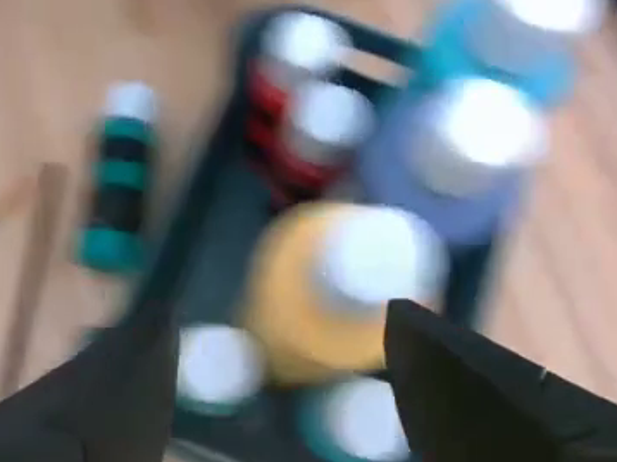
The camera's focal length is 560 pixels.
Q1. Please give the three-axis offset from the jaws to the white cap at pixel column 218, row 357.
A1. Roughly 1.8 cm left, 4.5 cm down and 7.2 cm forward.

